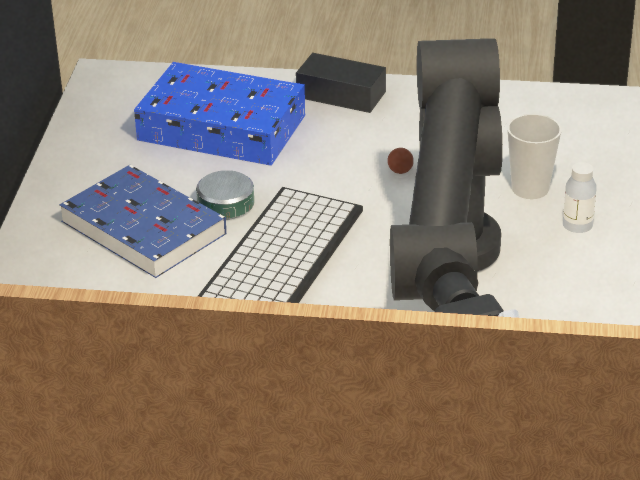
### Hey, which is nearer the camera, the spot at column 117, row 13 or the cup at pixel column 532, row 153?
It looks like the cup at pixel column 532, row 153 is nearer.

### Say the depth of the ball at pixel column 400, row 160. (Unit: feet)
The depth is 8.5 ft.

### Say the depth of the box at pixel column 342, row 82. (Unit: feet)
About 9.0 ft.

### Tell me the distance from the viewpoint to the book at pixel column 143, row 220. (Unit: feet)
Estimated at 8.1 ft.

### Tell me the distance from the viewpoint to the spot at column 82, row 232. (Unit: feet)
8.2 ft.

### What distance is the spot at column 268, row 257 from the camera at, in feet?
Depth: 7.9 ft.

